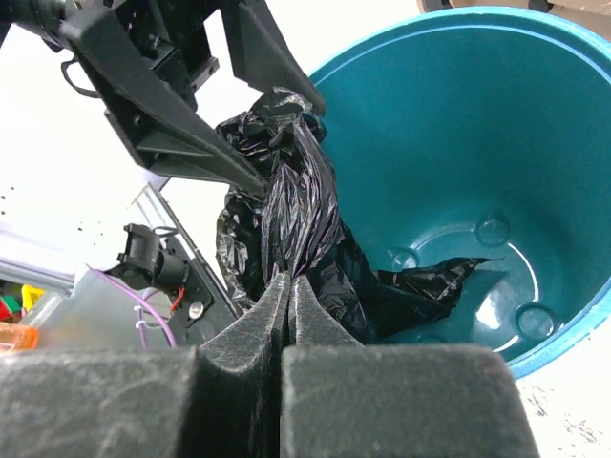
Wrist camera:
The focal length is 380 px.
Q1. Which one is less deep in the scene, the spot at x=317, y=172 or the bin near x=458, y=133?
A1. spot at x=317, y=172

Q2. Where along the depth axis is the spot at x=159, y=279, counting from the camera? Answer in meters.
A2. 0.608

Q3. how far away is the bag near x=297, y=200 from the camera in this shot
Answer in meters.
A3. 0.197

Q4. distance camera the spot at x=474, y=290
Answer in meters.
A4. 0.424

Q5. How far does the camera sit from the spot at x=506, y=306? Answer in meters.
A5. 0.405

